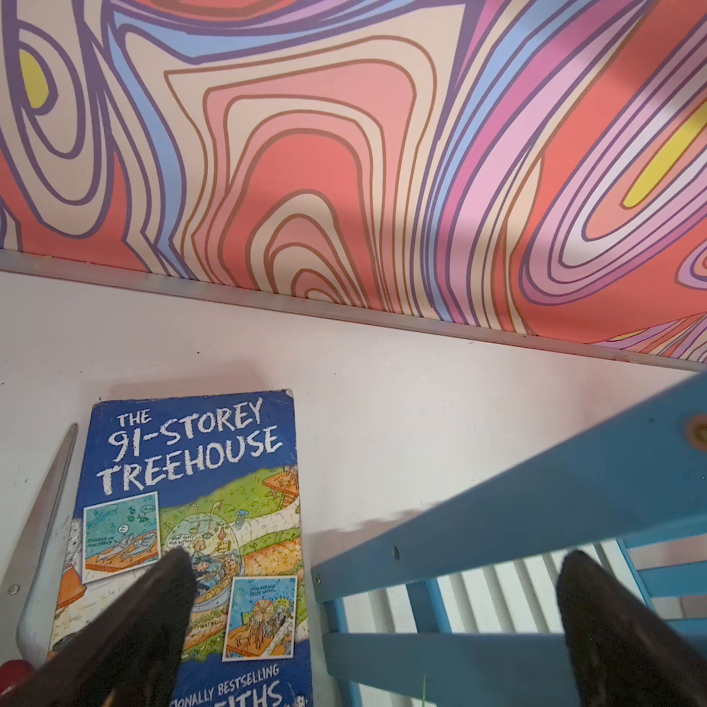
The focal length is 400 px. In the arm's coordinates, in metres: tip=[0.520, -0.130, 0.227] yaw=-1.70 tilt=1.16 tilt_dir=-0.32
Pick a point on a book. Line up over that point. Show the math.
Book: at (191, 469)
Spot straight below the gripper: (249, 627)
Offset right in the image ≈ -0.052 m
Offset up in the image ≈ 0.079 m
Image right, in the arm's axes = (cos(yaw), sin(yaw)) = (cos(-1.70), sin(-1.70)) = (-0.129, -0.992)
Image up, in the arm's axes = (-sin(yaw), cos(yaw)) = (0.992, -0.129)
Move = offset right × image right + offset up × image up = -0.052 × (-0.129, -0.992) + 0.079 × (0.992, -0.129) = (0.085, 0.041) m
Target = tip + move = (0.520, -0.130) + (0.085, 0.041) = (0.605, -0.089) m
Distance to move = √(0.085² + 0.041²) = 0.094 m
Lined up to begin with (within 0.02 m)? 0.094 ≥ 0.02, so no
